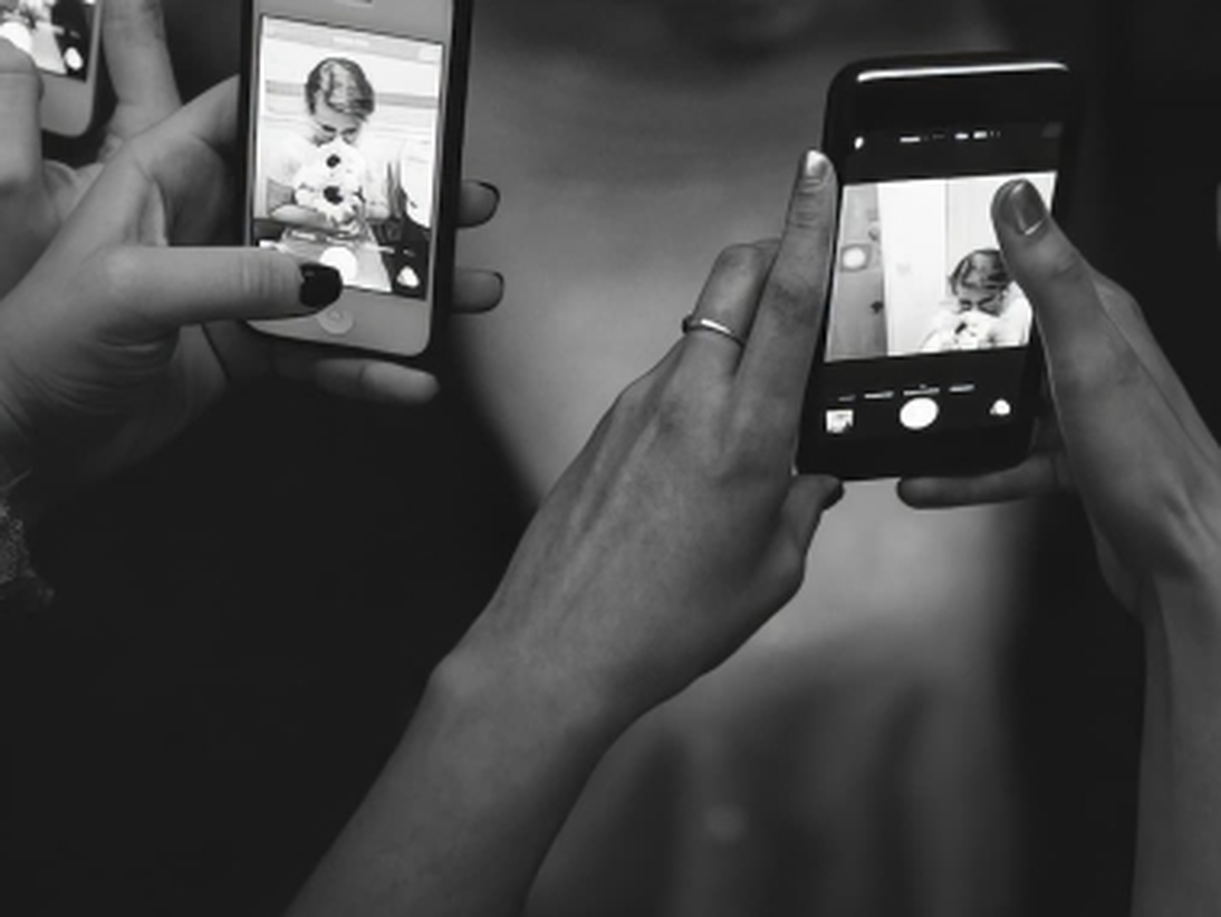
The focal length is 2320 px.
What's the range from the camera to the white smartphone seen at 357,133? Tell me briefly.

About 67.4 cm from the camera.

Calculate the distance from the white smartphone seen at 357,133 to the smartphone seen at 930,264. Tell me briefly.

roughly 17.2 cm

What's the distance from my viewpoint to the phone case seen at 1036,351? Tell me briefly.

Maybe 66.4 cm.

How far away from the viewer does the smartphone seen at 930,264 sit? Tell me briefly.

Maybe 65.0 cm.

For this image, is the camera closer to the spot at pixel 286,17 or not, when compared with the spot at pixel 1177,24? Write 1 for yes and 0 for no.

1

